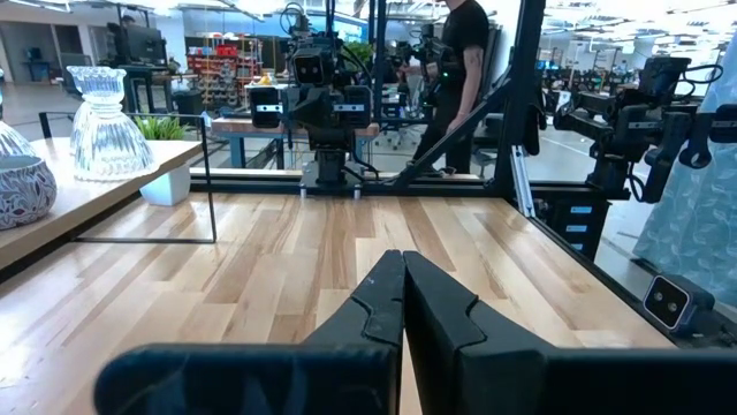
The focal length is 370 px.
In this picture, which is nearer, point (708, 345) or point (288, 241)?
point (708, 345)

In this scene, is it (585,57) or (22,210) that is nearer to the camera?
(22,210)

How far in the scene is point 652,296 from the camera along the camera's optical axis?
15.67 inches

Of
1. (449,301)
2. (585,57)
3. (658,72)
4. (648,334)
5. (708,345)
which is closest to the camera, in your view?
(449,301)

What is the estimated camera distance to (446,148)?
74.9 cm

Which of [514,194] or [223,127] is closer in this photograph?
[514,194]

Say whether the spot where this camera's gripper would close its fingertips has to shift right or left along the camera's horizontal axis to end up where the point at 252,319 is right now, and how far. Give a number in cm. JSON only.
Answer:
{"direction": "left", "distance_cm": 13.2}

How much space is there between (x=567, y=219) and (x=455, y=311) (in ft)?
2.773

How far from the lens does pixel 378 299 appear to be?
76 mm

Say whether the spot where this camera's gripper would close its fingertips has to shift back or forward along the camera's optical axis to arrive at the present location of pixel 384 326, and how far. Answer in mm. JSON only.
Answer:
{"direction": "back", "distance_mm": 45}

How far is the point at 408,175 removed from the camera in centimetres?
77.1

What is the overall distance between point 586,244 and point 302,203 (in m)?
0.631

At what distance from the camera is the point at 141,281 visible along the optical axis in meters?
0.441

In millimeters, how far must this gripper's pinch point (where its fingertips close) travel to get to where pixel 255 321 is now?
316

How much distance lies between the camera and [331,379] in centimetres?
3.5

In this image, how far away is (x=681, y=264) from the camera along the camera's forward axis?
229.3 centimetres

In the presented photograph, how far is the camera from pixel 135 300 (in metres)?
0.406

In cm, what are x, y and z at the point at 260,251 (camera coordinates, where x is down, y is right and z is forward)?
(5.8, -15.5, 52.5)

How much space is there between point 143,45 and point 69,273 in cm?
393.7

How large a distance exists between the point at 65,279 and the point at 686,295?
0.678 meters

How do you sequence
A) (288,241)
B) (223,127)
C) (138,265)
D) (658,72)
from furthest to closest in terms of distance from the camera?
(223,127) → (658,72) → (288,241) → (138,265)

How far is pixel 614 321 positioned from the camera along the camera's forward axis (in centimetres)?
40.2

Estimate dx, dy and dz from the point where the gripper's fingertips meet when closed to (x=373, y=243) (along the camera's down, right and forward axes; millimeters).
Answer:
(30, -6, 453)

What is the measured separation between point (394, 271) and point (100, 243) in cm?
59.0

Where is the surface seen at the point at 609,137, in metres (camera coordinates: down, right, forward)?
(-0.154, 0.503, 0.778)

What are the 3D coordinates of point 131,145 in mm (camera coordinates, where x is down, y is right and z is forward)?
(-60, -219, 339)

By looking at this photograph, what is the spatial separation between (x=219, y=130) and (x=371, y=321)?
1778mm
